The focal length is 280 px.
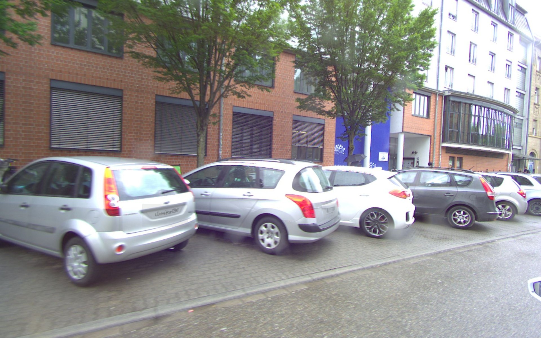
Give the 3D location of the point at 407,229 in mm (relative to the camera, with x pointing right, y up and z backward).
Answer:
(3318, -1375, -6816)

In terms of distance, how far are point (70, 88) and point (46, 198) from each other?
9.35m

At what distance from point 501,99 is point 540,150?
11.0 meters

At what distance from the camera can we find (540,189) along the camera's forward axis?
34.1 feet

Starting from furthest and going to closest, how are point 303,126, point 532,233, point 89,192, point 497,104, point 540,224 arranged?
point 497,104, point 303,126, point 540,224, point 532,233, point 89,192

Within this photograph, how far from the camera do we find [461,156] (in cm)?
2531

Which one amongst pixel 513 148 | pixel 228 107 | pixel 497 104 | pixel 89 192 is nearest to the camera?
pixel 89 192

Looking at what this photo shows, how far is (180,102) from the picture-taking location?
1275cm

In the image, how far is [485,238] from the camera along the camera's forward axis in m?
6.46

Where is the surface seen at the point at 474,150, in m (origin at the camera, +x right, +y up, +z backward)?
(19.12, 1.83, -26.31)

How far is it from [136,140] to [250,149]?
548 centimetres

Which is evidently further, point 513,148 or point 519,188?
point 513,148

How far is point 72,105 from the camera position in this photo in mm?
10758

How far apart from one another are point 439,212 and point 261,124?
9.70m

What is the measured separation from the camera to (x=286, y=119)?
1561 cm

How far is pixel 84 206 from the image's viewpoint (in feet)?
10.5

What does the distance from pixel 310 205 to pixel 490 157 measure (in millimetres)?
32008

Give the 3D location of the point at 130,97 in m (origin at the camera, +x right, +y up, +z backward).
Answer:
(-5.97, 2.97, -11.68)

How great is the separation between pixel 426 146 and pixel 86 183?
24.6m

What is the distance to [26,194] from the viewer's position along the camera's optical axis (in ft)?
12.3

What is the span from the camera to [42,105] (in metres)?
10.2

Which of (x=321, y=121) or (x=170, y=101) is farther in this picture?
(x=321, y=121)

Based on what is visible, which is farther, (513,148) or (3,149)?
(513,148)
